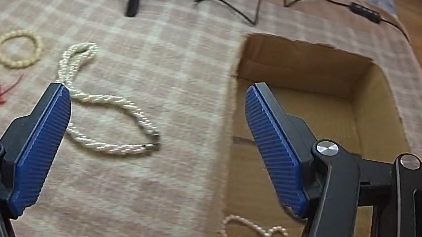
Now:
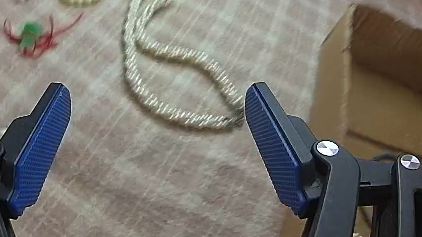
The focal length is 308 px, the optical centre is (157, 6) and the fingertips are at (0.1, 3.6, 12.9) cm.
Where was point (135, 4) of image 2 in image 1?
[64, 62]
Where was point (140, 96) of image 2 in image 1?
[73, 135]
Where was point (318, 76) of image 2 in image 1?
[226, 100]
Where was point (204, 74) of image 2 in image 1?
[124, 112]
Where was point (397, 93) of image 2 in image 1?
[308, 102]
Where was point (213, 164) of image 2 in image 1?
[137, 182]
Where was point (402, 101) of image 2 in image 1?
[315, 108]
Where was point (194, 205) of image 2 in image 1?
[126, 215]
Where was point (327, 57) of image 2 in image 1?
[230, 84]
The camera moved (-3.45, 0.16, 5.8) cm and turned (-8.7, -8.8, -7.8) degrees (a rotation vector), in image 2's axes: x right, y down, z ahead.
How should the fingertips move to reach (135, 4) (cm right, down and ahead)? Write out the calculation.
Same point in image 1: (64, 62)
Lens distortion: too large to triangulate
Depth by eye ~ 27.1 cm
Right of the camera = (x - centre x) * depth / focal length = (135 - 157) * 27.1 / 308 = -1.9 cm
Down from the camera = (y - centre y) * depth / focal length = (4 - 6) * 27.1 / 308 = -0.2 cm
Offset = (right, down, depth) - fingertips = (-1.9, -0.2, 27.1) - (0.1, 3.6, 12.9) = (-2.0, -3.8, 14.2) cm
Between the fingers? no
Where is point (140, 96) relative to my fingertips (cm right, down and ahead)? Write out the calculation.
Same point in image 1: (73, 135)
Lens distortion: too large to triangulate
Depth by eye ~ 21.1 cm
Right of the camera ~ -1.2 cm
Down from the camera ~ 6.4 cm
Offset = (right, down, depth) - fingertips = (-1.2, 6.4, 21.1) - (0.1, 3.6, 12.9) = (-1.3, 2.8, 8.2) cm
Between the fingers? no
